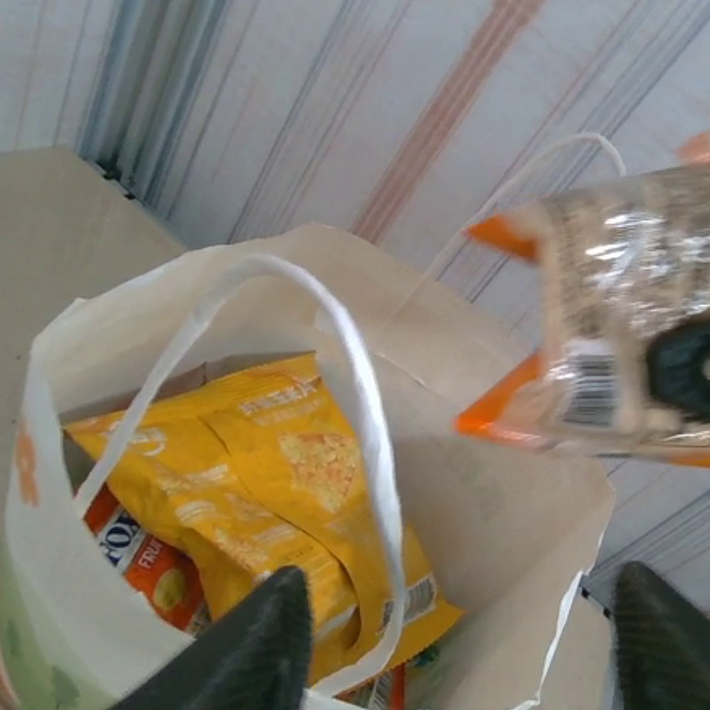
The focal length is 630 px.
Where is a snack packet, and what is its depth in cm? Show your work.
Pixel: (633, 253)
Edge pixels: (594, 452), (602, 185)
Size in the image = sqrt((602 - 594)^2 + (452 - 185)^2) = 267 px
Physical size ≈ 6.9 cm
Depth = focal length * physical size / size in the image = 630 * 6.9 / 267 = 16.3 cm
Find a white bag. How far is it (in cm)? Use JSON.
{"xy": [508, 521], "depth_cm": 32.0}
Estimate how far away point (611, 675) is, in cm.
56.4
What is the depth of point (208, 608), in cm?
23.3
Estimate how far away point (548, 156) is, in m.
0.515
